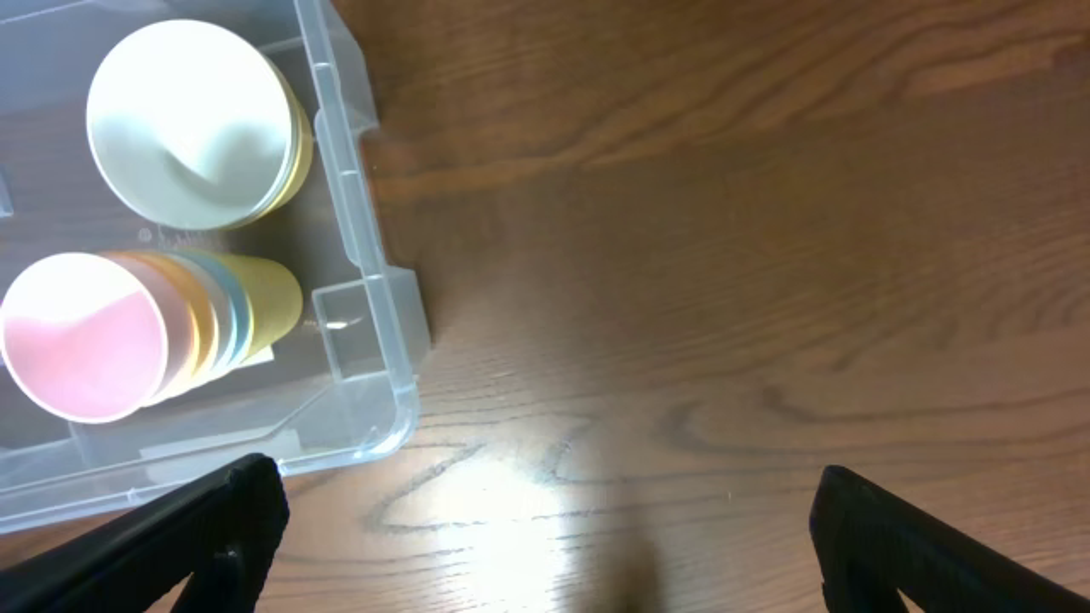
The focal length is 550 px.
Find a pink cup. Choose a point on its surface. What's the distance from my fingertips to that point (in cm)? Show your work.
Where the fingertips would meet: pixel (538, 507), depth ≈ 9.5 cm
Pink cup: pixel (80, 315), depth ≈ 24.2 cm
Ahead = object depth − fingertip depth = 24.2 − 9.5 = 14.7 cm
Right of the fingertips ≈ -20.3 cm
Down from the fingertips ≈ -3.0 cm
Total distance = √(ahead² + right² + down²) = √(14.7² + (-20.3)² + (-3.0)²) = 25.2 cm
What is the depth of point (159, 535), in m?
0.071
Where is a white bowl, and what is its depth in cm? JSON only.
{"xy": [191, 121], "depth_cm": 36.2}
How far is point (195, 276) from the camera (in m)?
0.278
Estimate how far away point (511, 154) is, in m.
0.387
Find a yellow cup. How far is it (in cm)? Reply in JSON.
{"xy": [266, 280], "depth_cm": 34.8}
